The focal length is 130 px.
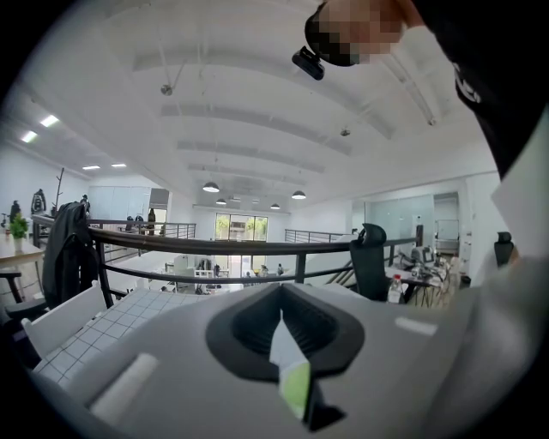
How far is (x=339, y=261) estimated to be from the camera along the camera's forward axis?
2.23 m

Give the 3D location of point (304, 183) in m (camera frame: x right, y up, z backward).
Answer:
(1.250, 1.680, -5.677)

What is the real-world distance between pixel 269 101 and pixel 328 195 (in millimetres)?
3640

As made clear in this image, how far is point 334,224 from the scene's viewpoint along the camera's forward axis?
15.064 feet

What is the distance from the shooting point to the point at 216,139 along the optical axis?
327.1 cm

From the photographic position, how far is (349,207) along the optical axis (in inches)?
166.21

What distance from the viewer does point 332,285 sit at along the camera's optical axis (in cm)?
75.8

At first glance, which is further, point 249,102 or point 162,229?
point 162,229

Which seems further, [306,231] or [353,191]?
[306,231]

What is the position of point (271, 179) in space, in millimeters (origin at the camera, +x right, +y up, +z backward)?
(-205, 1655, -5150)

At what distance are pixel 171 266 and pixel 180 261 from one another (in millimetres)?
490

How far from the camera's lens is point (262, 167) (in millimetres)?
4711

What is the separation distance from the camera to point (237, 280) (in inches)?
27.87

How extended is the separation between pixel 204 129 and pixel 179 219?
3656 millimetres

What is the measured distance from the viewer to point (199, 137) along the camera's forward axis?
309.0 centimetres

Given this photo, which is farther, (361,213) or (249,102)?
(361,213)

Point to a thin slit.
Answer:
(288, 364)

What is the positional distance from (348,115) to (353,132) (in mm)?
608
